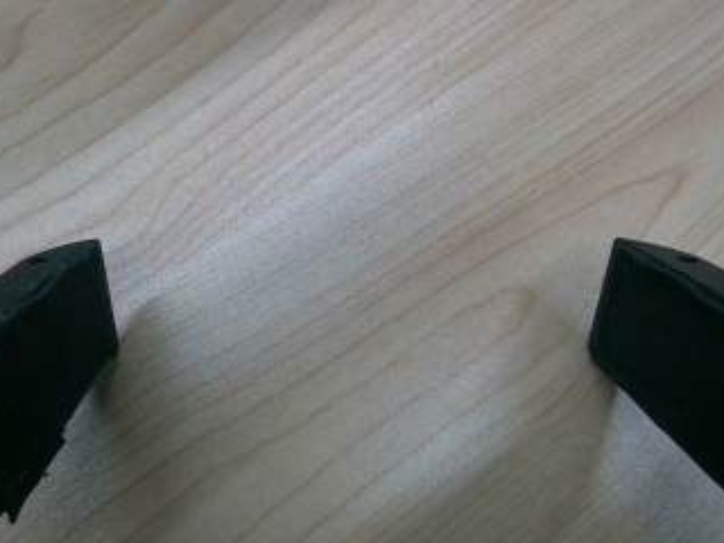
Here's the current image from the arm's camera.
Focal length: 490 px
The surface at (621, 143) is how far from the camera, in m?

~0.125m

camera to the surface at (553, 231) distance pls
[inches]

~4.5in

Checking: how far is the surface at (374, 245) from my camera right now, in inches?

~4.3in

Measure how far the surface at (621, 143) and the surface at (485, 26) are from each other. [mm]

~47mm

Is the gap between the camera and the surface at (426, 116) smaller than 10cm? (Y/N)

N

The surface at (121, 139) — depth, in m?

~0.113m

